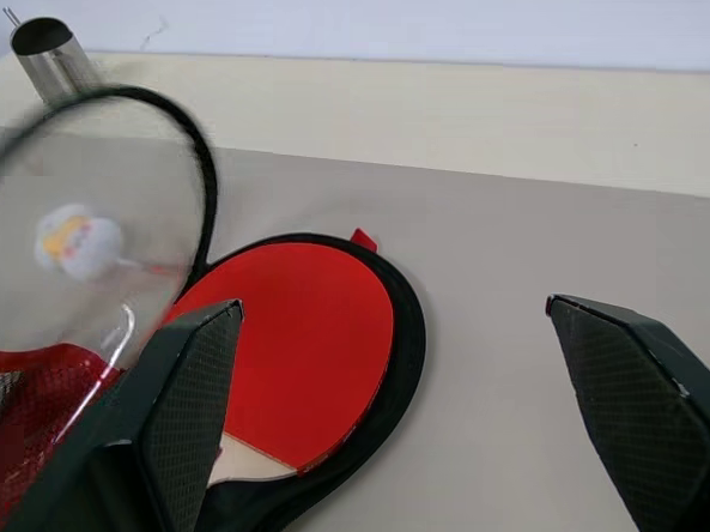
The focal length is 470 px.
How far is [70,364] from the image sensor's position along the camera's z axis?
12.03 inches

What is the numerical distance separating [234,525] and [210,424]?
18.6cm

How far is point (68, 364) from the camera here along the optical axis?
0.306m

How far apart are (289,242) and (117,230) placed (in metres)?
0.143

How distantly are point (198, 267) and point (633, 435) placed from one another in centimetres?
32.7

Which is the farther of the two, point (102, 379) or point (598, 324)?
point (102, 379)

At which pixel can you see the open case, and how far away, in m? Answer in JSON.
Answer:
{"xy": [402, 345], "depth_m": 0.292}

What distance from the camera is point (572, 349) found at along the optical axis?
96 mm

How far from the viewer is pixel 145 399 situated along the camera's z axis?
6.2 centimetres

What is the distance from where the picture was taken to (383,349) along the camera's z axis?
287 millimetres

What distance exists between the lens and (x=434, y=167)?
0.412 meters

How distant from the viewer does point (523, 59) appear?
509mm

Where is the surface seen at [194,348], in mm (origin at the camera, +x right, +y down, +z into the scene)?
(-26, 13, 74)

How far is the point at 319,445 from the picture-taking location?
0.826 ft

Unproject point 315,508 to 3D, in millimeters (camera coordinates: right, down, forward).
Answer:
(-21, 127, 243)

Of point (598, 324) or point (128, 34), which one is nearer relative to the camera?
point (598, 324)

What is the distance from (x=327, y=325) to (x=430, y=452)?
0.321 feet

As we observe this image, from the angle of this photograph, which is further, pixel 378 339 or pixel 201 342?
pixel 378 339
